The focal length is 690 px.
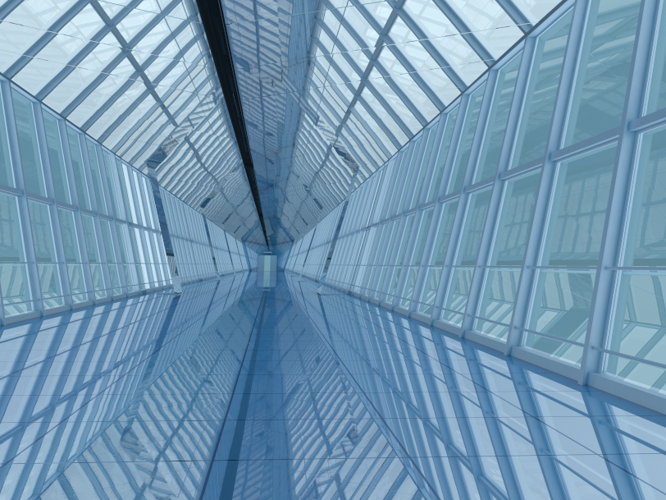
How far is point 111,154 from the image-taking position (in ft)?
78.1

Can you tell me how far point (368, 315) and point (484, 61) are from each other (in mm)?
5591

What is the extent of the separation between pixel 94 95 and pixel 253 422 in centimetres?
1050

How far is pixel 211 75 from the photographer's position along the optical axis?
10047 millimetres

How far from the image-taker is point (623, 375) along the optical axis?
32278mm

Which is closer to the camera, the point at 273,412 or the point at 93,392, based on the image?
the point at 273,412

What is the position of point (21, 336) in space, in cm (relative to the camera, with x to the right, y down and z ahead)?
(-419, 108, 1020)

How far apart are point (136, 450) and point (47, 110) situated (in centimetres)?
1444

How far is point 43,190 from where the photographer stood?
99.1ft

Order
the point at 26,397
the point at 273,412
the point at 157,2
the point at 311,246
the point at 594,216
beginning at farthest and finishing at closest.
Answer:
the point at 311,246 > the point at 594,216 > the point at 157,2 > the point at 26,397 > the point at 273,412

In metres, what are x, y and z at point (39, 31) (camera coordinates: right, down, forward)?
(-4.19, -3.00, 9.49)

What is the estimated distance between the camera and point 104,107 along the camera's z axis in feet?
48.8

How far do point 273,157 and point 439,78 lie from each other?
7.17 meters

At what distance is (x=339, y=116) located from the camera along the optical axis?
14.6m

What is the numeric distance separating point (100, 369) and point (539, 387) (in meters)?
3.97

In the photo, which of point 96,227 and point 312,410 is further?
point 96,227

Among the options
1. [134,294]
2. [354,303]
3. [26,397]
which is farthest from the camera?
[134,294]

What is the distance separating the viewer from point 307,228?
63089 mm

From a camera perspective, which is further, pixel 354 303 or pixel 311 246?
pixel 311 246

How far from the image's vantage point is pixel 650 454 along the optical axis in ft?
13.7

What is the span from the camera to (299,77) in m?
10.7

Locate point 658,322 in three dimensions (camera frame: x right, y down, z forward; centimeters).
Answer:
(1473, 307, 3380)

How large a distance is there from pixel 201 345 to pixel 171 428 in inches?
180
